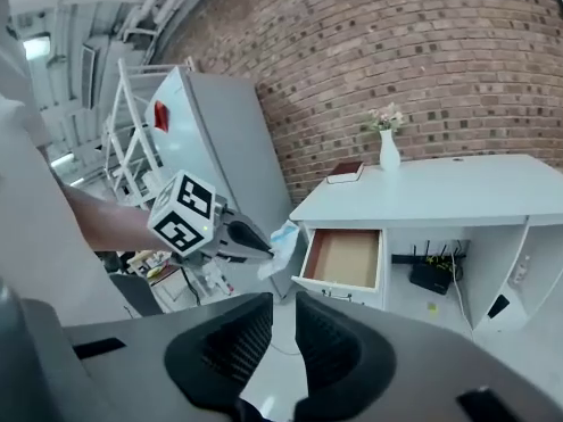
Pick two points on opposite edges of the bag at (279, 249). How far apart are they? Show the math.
True size ≈ 10.5 cm
Endpoints: (269, 276), (291, 222)
Apparent size = √((291 − 269)² + (276 − 222)²) = 58 px
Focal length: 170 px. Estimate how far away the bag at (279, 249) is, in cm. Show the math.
Depth = focal length × true size / apparent size = 170 × 10.5 / 58 = 30.8 cm
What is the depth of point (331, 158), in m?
1.146
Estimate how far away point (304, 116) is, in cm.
109.8
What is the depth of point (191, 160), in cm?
86.6
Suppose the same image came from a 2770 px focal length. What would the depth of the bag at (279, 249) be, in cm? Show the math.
Depth = focal length × true size / apparent size = 2770 × 10.5 / 58 = 501.5 cm
